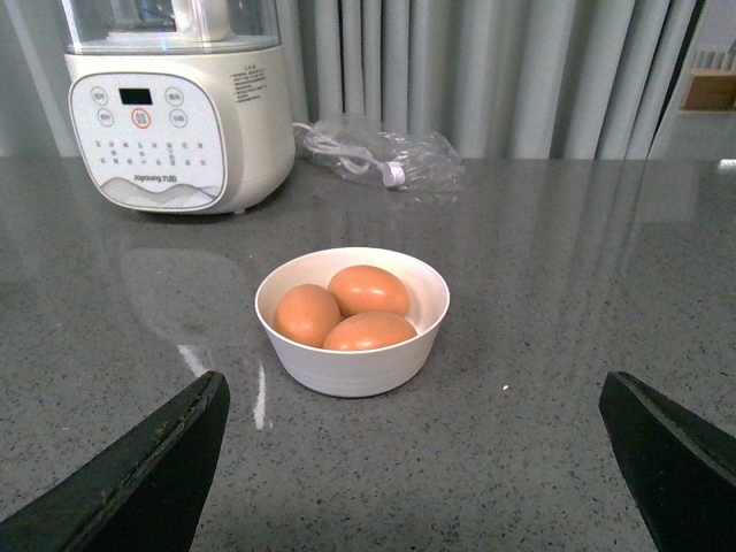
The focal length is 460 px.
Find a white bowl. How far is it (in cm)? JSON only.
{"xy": [330, 373], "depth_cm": 24.3}
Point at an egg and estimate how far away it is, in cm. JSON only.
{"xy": [307, 311], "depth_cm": 27.1}
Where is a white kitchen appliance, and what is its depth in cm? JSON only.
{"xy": [179, 97], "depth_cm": 39.8}
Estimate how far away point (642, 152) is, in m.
0.688
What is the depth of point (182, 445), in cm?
7.9
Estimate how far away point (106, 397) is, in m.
0.268
